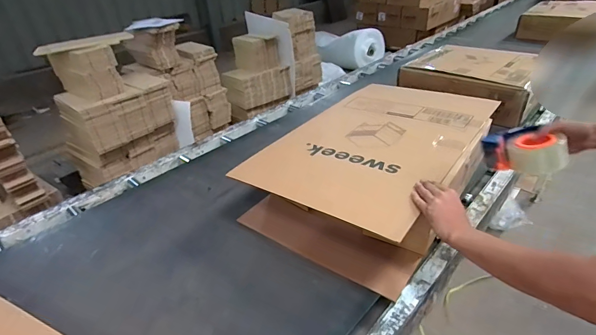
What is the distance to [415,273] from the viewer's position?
2.657ft

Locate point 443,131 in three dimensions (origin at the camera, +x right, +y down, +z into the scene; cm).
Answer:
(40.5, -10.0, 98.5)

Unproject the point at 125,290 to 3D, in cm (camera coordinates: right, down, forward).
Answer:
(-39.2, 28.0, 80.4)

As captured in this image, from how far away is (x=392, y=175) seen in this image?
0.833m

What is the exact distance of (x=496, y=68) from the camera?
4.677ft

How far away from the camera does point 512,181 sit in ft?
3.570

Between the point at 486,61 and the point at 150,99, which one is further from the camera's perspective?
the point at 150,99

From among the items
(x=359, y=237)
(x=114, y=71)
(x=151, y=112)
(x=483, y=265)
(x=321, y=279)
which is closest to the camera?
(x=483, y=265)

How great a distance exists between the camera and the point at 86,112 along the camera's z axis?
172.7 centimetres

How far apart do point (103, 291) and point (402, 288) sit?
667mm

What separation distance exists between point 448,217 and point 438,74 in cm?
91.1

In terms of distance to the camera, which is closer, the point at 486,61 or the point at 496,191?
the point at 496,191

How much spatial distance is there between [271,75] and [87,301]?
2.270 meters

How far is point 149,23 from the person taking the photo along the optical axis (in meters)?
2.117

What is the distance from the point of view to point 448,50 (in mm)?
1683

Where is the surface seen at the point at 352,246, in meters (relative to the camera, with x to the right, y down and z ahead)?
(0.137, 0.198, 0.891)

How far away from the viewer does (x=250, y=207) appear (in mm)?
1000

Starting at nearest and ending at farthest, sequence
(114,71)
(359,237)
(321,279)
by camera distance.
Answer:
(321,279)
(359,237)
(114,71)

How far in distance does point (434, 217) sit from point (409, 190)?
10.7 cm

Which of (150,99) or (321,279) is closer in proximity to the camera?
(321,279)

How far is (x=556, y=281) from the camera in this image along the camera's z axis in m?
0.468

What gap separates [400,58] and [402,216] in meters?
1.746

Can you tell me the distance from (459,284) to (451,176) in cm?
122.8
